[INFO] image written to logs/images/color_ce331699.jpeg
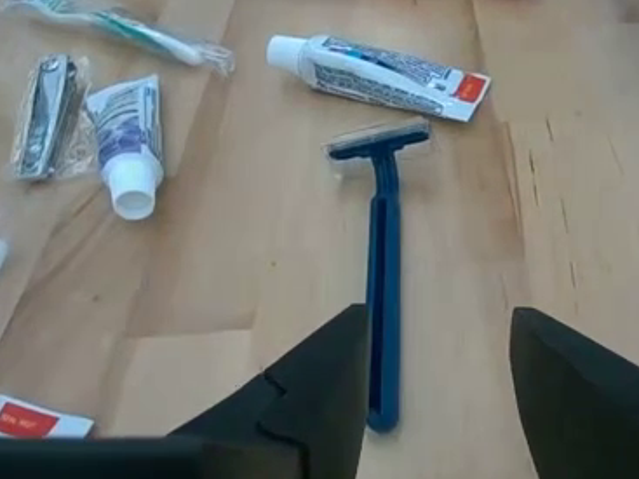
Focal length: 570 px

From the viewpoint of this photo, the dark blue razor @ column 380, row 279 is 0.19 m away.
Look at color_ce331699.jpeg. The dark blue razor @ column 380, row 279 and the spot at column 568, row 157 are 0.09 m apart.
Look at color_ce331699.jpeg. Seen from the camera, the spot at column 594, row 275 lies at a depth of 0.18 m.
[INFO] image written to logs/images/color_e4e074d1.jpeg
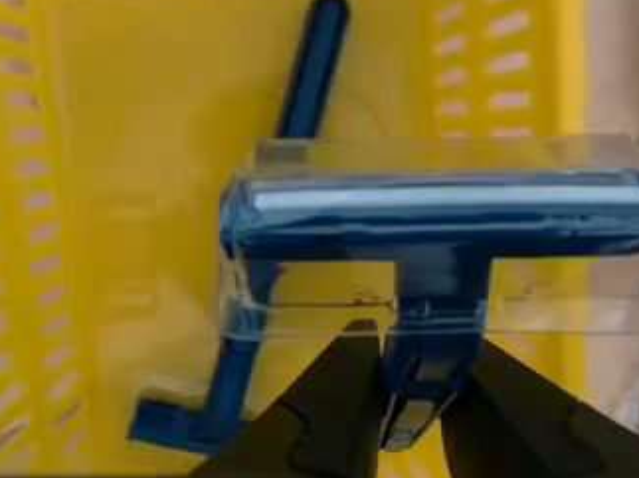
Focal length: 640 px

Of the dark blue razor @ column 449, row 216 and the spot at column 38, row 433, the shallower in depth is the dark blue razor @ column 449, row 216.
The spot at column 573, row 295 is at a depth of 0.07 m.
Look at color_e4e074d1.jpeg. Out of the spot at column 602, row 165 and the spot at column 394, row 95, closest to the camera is the spot at column 602, row 165.
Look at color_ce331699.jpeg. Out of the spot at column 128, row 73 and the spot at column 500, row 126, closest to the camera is the spot at column 500, row 126.
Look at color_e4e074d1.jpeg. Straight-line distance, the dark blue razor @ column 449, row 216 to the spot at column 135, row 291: 0.12 m.
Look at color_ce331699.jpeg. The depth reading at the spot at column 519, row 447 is 0.15 m.
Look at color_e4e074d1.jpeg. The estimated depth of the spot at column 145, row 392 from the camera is 0.16 m.
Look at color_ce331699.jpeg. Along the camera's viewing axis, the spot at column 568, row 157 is 0.21 m out.
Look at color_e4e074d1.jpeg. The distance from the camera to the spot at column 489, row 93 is 0.13 m.
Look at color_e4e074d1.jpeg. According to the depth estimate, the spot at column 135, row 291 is 0.16 m from the camera.
